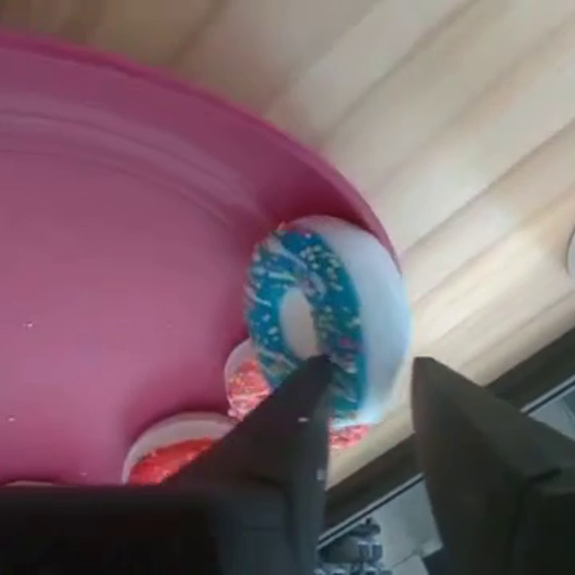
Operator: Along the approach direction, how far must the gripper still advance to reach the magenta dish at pixel (11, 254) in centimeters?
Robot: That'd be 0.8 centimeters.
Operator: Could you work out how far sideways the hand must move to line up with the magenta dish at pixel (11, 254) in centimeters?
Robot: 7.7 centimeters left or so.
Operator: The blue-sprinkled donut at pixel (310, 315) is on the left or the right of the end effector?
Robot: I'm going with left.
